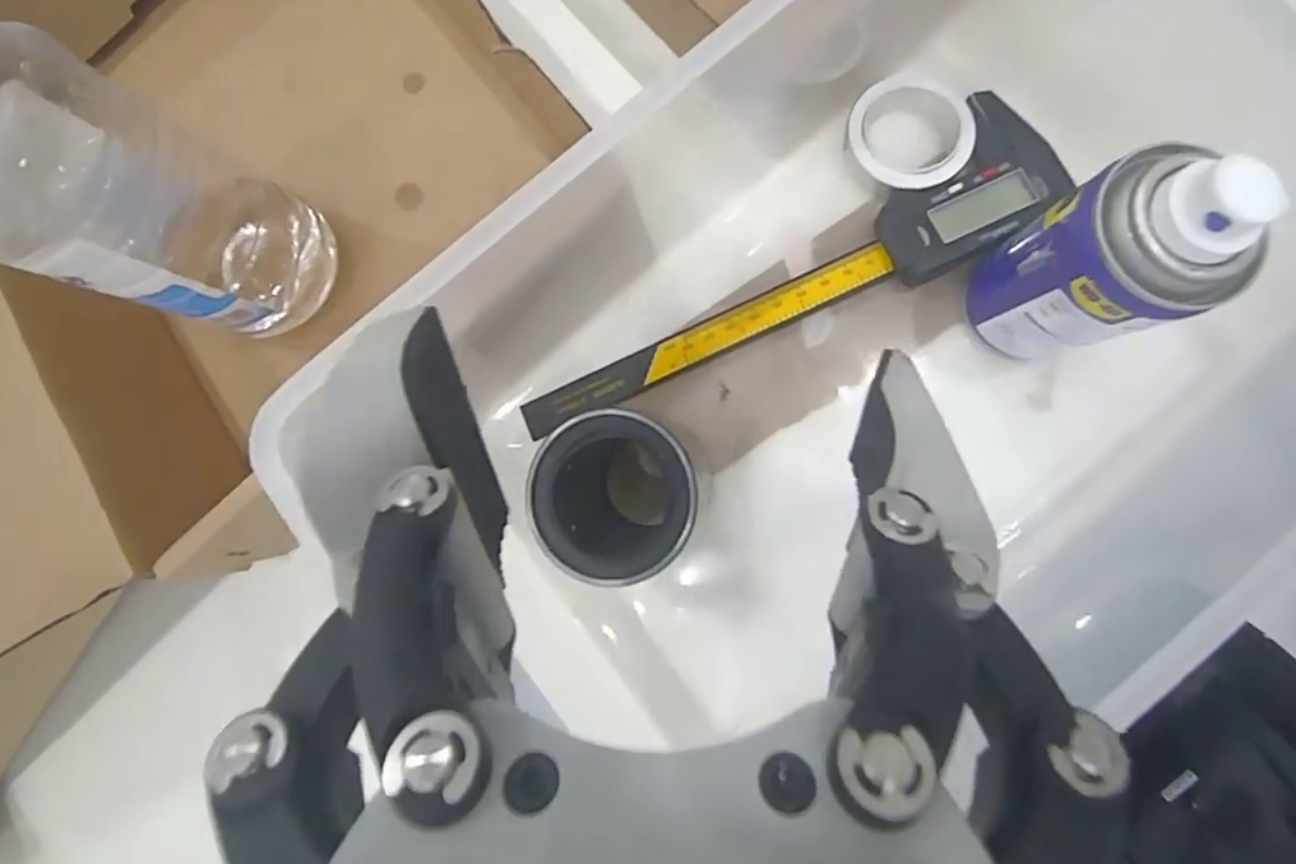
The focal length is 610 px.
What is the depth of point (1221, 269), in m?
0.13
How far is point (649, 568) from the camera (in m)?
0.17
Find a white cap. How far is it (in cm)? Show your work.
Location: (1212, 209)
Edges: (1191, 162), (1244, 249)
Size in pixels = √((1244 − 1191)² + (249 − 162)²) = 102 px
Actual size ≈ 2.2 cm
Depth = focal length × actual size ÷ size in pixels = 610 × 2.2 ÷ 102 = 13.2 cm
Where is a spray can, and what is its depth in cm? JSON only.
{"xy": [1161, 238], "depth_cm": 13.5}
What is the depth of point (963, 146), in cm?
23.3
